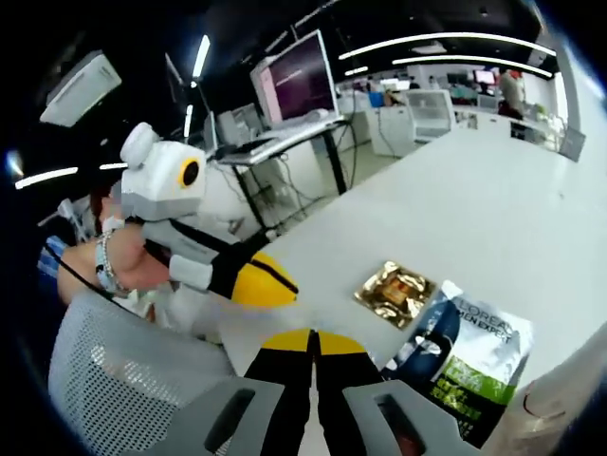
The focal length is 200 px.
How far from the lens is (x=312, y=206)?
2101 mm

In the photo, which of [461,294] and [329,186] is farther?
[329,186]

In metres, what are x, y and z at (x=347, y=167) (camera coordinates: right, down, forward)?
(0.458, -0.998, 2.723)

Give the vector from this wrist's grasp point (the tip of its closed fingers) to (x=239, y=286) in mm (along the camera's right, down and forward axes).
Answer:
(-65, -21, 6)

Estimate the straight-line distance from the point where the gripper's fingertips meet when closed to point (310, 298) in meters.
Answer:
0.090

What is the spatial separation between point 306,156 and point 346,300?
6.304 feet

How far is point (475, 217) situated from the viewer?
0.747 ft

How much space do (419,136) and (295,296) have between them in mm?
2014

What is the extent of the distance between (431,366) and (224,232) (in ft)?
0.724

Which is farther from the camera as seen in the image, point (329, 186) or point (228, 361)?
point (329, 186)

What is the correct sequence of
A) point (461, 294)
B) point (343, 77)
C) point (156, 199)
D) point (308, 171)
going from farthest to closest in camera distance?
1. point (343, 77)
2. point (308, 171)
3. point (461, 294)
4. point (156, 199)

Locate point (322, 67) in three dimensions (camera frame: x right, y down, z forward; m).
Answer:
(0.017, -0.396, 0.345)

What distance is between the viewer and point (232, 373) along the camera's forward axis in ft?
0.542

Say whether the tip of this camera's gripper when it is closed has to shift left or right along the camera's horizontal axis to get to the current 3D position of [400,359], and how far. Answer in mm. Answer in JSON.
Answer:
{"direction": "right", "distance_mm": 57}

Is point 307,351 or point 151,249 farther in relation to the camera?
point 151,249

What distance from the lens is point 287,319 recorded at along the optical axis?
200 mm

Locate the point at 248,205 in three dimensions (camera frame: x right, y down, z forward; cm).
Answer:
(-56.1, -26.7, 159.6)

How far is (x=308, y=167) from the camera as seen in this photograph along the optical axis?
1962mm

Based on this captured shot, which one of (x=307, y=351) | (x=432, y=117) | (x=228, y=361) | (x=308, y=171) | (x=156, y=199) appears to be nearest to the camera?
(x=307, y=351)

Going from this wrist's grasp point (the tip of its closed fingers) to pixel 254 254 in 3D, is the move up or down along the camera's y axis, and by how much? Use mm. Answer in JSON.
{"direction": "up", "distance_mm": 41}

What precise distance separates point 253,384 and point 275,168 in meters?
1.883

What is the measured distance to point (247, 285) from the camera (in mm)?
134

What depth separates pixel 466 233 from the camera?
8.36 inches

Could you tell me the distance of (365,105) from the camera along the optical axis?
7.865 ft

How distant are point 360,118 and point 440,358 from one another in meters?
3.753

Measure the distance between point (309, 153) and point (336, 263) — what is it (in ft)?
6.183

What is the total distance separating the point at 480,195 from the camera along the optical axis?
262mm
